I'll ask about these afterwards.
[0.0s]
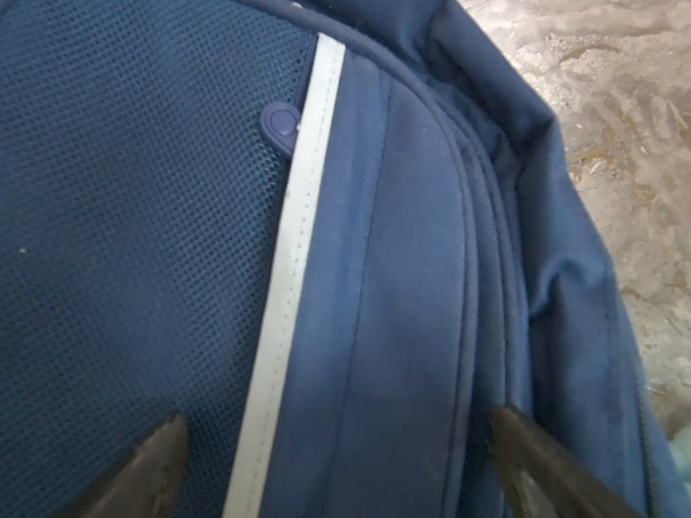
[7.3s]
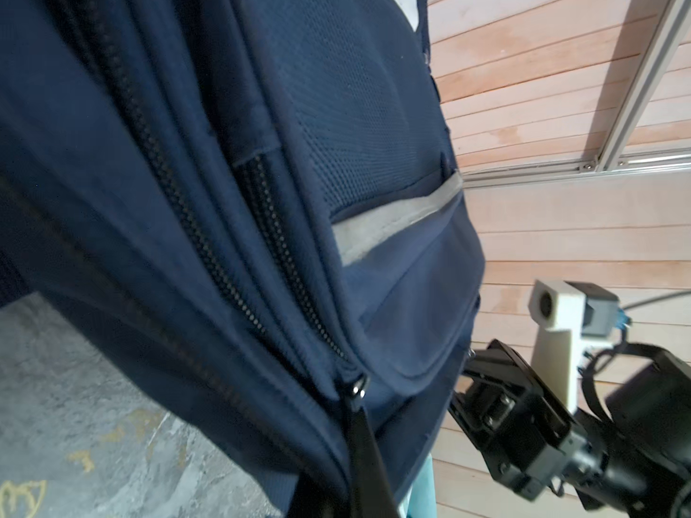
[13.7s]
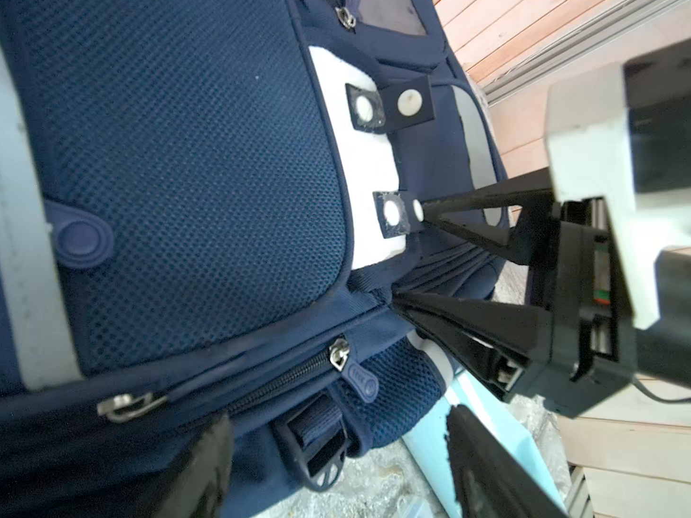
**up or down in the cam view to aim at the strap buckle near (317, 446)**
Down

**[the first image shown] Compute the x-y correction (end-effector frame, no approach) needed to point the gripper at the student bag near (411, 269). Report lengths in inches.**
Right 1.0 inches; up 1.3 inches

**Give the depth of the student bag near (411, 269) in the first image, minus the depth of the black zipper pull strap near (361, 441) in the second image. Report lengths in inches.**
1.1 inches

